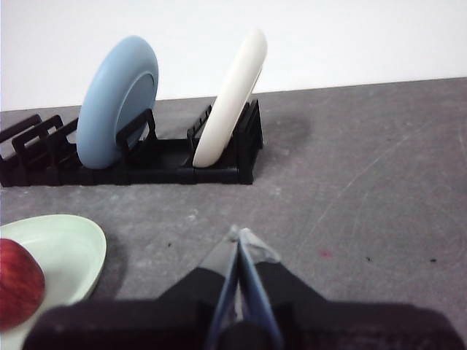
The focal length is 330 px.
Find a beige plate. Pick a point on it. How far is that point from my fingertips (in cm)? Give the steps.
Where the fingertips would meet: at (239, 237), depth ≈ 13.4 cm
Beige plate: at (230, 95), depth ≈ 35.2 cm
Forward = object depth - fingertip depth = 35.2 - 13.4 = 21.8 cm
Right of the fingertips ≈ -1.0 cm
Down from the fingertips ≈ -11.0 cm
Straight-line distance = √(forward² + right² + down²) = √(21.8² + (-1.0)² + (-11.0)²) = 24.4 cm
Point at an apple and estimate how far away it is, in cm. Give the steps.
Pixel: (18, 292)
Opposite edges: (22, 247), (22, 322)
Apparent size = 322 - 247 = 75 px
Real size ≈ 6.2 cm
Depth = focal length · real size / apparent size = 330 · 6.2 / 75 = 27.3 cm
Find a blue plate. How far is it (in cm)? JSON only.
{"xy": [116, 103], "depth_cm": 40.2}
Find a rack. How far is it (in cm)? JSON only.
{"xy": [168, 164], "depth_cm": 50.3}
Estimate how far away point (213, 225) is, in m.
0.368
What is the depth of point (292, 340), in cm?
6.0
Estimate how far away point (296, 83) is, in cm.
75.3
